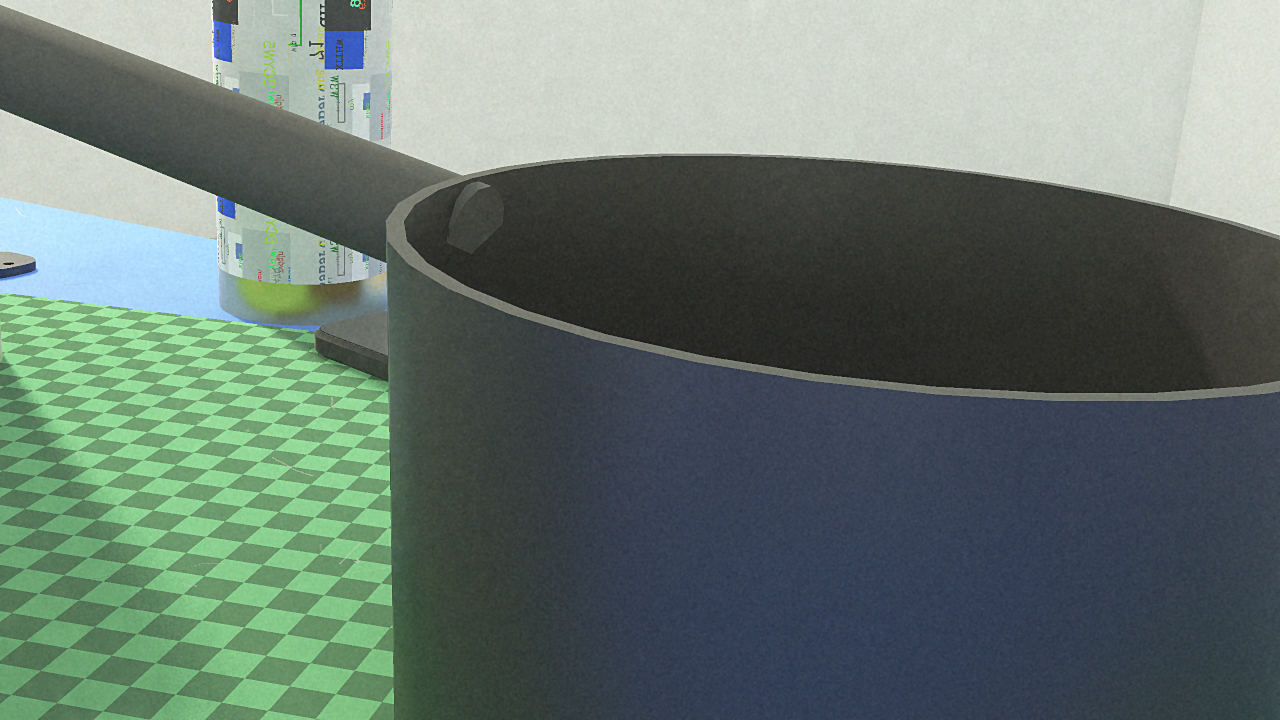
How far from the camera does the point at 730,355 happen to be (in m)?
0.347

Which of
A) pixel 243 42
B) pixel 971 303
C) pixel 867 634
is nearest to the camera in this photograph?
pixel 867 634

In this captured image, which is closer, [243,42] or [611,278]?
[611,278]

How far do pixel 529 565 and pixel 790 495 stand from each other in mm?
43

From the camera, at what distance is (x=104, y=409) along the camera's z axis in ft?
1.395

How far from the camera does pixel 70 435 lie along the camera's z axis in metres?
0.404

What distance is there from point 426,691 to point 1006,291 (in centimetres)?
16.5

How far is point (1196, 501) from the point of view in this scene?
0.188 metres

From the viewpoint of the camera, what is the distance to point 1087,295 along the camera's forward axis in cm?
32.2

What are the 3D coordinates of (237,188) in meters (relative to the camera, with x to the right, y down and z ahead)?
(-0.082, -0.035, 0.301)

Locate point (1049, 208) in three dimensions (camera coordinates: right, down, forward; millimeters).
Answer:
(89, -33, 324)

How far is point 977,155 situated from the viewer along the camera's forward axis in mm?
4319

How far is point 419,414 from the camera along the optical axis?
22.6cm

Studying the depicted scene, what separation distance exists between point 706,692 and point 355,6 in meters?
0.358

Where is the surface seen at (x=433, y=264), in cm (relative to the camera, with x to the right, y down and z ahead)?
(-3.8, -1.8, 27.7)

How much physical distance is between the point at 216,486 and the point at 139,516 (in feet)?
0.080

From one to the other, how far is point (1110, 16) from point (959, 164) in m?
0.631

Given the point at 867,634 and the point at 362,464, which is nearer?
the point at 867,634

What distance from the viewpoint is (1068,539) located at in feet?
0.607

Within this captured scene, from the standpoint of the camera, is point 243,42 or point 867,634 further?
point 243,42

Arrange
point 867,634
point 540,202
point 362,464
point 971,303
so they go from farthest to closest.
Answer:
point 362,464 → point 971,303 → point 540,202 → point 867,634

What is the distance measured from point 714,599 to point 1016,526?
0.129 feet

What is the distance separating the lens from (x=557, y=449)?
0.199 m
